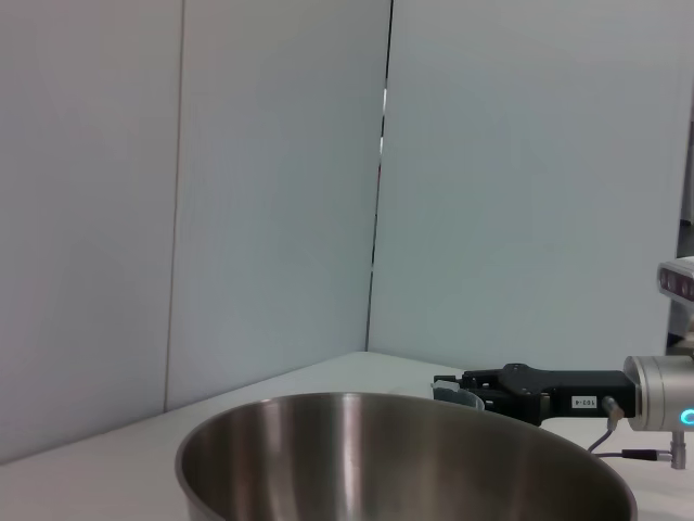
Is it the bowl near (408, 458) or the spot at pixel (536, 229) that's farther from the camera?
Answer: The spot at pixel (536, 229), I'd say.
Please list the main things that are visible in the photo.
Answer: Metal bowl, robot arm with gripper, table, wall panels
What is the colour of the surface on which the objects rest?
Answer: White
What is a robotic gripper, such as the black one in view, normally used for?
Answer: It is normally used for grasping and moving objects.
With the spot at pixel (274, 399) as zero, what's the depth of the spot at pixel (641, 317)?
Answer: It's 0.436 m farther away.
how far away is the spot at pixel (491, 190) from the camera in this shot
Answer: Around 0.934 m.
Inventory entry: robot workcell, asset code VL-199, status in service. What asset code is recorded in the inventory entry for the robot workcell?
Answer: The recorded asset code is VL-199.
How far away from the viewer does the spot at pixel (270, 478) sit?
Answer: Approximately 0.387 m.
